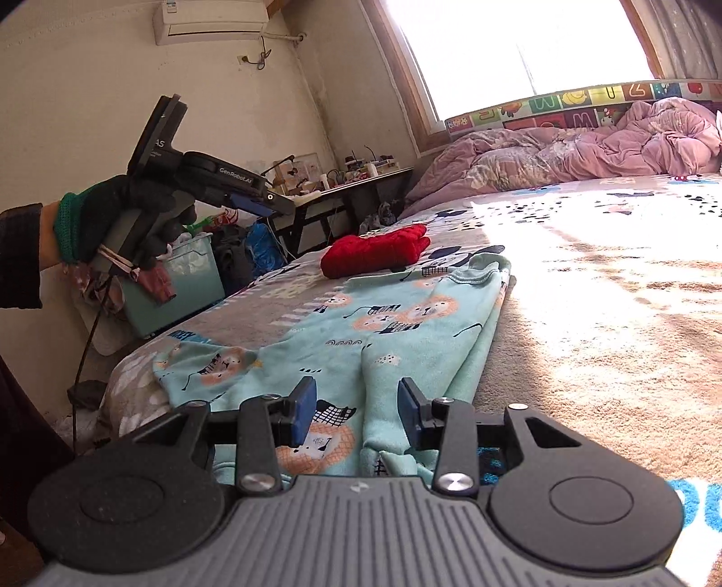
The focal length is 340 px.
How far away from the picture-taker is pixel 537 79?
127.2 centimetres

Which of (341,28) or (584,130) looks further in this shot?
(341,28)

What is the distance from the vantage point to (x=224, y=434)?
8.4cm

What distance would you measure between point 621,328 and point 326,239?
224.2 centimetres

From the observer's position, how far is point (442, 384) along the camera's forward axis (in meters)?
0.208

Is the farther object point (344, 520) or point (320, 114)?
point (320, 114)

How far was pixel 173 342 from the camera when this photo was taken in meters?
0.594

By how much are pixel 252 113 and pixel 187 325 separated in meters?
1.812

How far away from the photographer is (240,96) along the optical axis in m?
1.828

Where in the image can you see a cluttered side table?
(343, 181)

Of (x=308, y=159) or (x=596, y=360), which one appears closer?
(x=596, y=360)

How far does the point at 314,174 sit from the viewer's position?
2.238 m

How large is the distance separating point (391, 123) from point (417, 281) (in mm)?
1874

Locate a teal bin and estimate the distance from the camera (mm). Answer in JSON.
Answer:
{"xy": [180, 285], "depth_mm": 1240}

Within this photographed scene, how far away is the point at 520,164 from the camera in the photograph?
1.222 metres

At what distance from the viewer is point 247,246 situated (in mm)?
1420

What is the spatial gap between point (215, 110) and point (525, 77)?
1832 millimetres

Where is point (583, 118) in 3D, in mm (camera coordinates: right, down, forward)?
(1094, -901, 1156)

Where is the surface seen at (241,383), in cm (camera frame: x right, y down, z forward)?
(-11.9, 8.0, 32.5)
